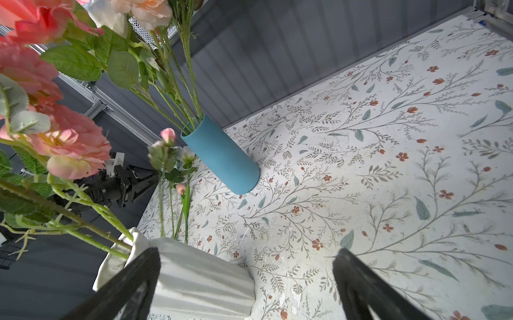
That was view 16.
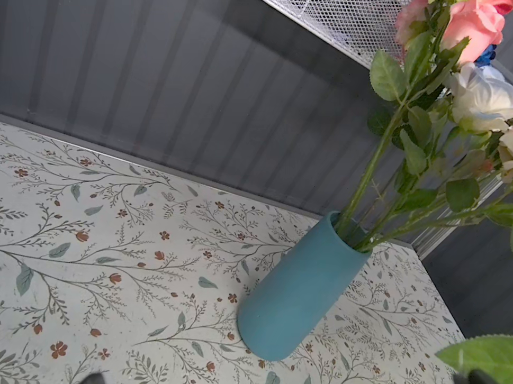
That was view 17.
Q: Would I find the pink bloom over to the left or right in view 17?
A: Right
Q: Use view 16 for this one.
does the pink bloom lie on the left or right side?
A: Left
